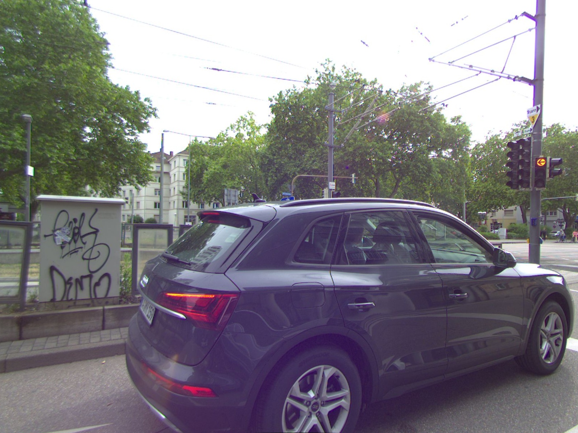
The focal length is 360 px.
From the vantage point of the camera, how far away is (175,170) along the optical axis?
7989cm

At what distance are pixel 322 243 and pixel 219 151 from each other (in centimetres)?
6433

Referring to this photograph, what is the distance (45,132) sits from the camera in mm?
25263

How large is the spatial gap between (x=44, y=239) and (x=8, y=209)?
62833mm

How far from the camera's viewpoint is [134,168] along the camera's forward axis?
33499mm

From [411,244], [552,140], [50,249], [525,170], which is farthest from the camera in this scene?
[552,140]

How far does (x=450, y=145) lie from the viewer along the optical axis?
138ft

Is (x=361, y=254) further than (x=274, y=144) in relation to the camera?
No

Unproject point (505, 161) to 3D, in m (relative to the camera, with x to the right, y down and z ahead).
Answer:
(6.19, -1.51, 10.02)

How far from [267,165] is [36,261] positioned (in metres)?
41.1

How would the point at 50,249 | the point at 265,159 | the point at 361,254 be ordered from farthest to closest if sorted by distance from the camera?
the point at 265,159, the point at 50,249, the point at 361,254

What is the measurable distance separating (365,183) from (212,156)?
93.3ft

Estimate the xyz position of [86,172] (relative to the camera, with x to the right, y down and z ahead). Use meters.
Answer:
(-19.55, -4.09, 34.95)

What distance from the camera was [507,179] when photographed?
10.2 metres

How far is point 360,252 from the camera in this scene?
142 inches

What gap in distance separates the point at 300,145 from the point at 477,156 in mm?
51847

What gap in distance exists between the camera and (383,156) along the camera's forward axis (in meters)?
34.8

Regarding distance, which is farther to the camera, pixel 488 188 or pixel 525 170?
pixel 488 188

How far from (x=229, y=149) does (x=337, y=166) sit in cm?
2439

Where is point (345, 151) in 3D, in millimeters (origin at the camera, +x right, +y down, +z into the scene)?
(5916, -6544, 37231)

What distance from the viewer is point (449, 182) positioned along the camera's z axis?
42917 millimetres

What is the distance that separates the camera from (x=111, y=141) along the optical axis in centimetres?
3112

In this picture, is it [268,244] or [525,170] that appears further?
[525,170]
